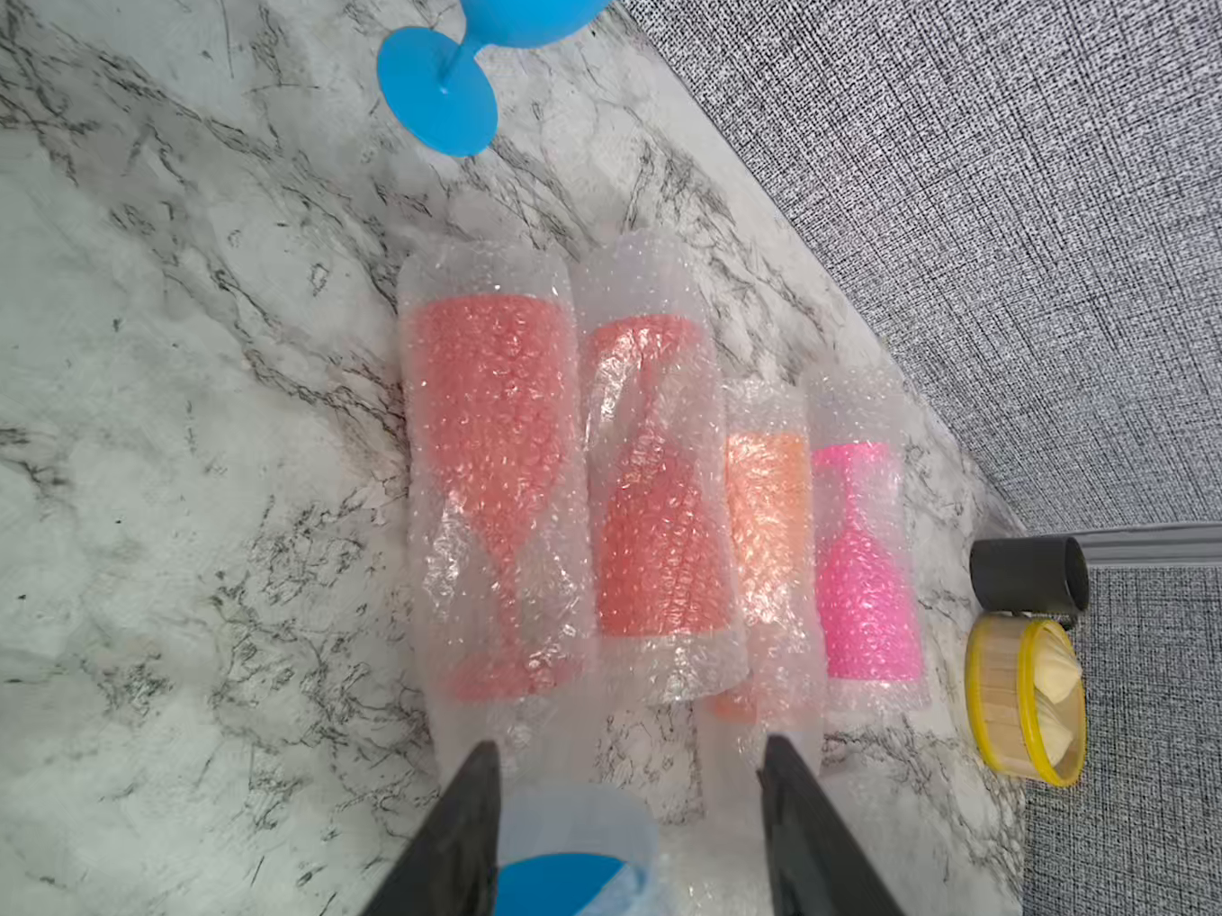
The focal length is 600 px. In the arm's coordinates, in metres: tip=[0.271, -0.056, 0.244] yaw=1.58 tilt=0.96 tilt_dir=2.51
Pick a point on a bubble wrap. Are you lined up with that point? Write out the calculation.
Bubble wrap: pixel (502, 611)
Where the gripper would land if lowered vertically: (620, 767)
Error right in the picture ≈ 0.072 m, ignoring height (the point only appears left of the landing spot because of the viewpoint)
Error up in the picture ≈ 0.015 m
Picture right, in the arm's axes = (cos(yaw), sin(yaw)) = (cos(1.58), sin(1.58)) = (-0.009, 1.000)
Picture up, in the arm's axes = (-sin(yaw), cos(yaw)) = (-1.000, -0.009)
Move = error right * picture right + error up * picture up = 0.072 * (-0.009, 1.000) + 0.015 * (-1.000, -0.009) = (-0.016, 0.072) m
Goal = tip + move = (0.271, -0.056) + (-0.016, 0.072) = (0.255, 0.016) m
Distance to move = sqrt((-0.016)^2 + 0.072^2) = 0.074 m
Lined up (within 0.02 m)? 0.074 >= 0.02, so no
